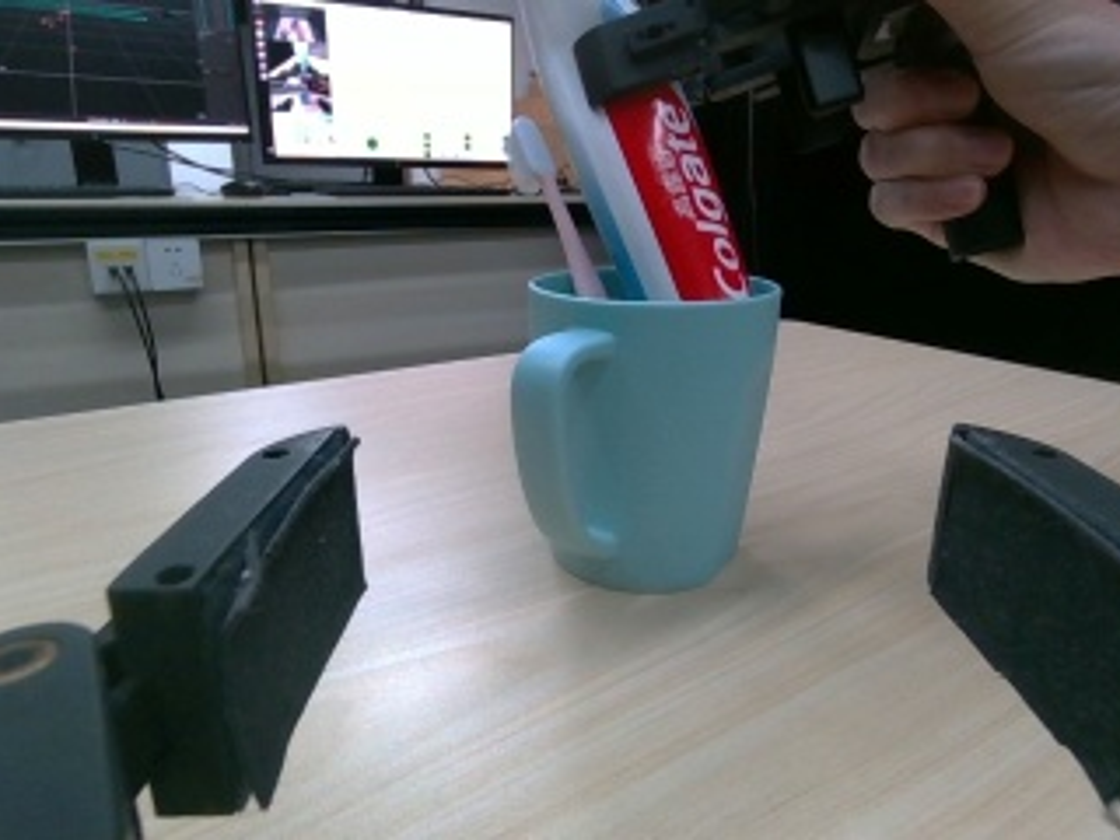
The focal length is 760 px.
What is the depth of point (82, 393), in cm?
127.1
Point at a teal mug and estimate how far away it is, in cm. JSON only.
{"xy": [642, 428], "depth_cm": 23.4}
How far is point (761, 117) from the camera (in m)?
1.522
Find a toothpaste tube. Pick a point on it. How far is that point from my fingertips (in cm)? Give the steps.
Where the fingertips would meet: at (635, 470), depth ≈ 11.4 cm
Toothpaste tube: at (677, 194), depth ≈ 24.7 cm
Ahead = object depth − fingertip depth = 24.7 − 11.4 = 13.3 cm
Right of the fingertips ≈ 2.5 cm
Down from the fingertips ≈ -8.1 cm
Total distance = √(ahead² + right² + down²) = √(13.3² + 2.5² + (-8.1)²) = 15.8 cm
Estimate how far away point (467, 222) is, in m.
1.225
